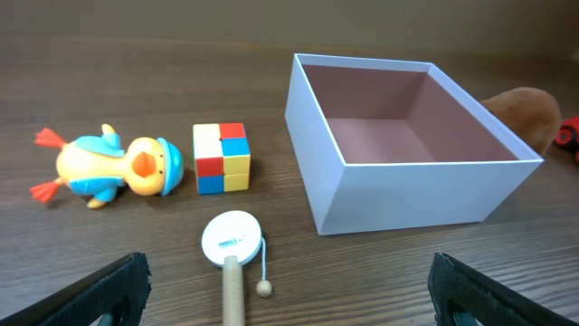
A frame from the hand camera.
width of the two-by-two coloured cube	4.9 cm.
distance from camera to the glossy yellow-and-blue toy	24.5 cm.
